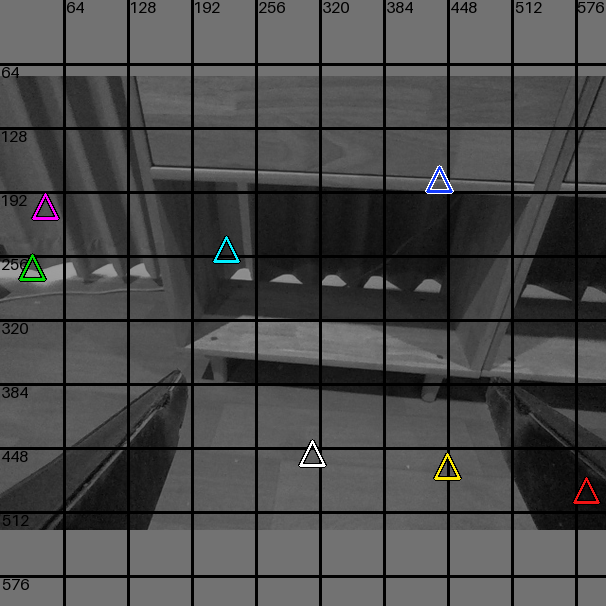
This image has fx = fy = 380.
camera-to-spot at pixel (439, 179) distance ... 0.521 m
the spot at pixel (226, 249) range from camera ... 1.012 m
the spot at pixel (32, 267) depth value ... 1.143 m
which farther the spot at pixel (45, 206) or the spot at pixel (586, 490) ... The spot at pixel (45, 206)
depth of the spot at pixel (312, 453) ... 0.709 m
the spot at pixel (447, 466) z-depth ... 0.692 m
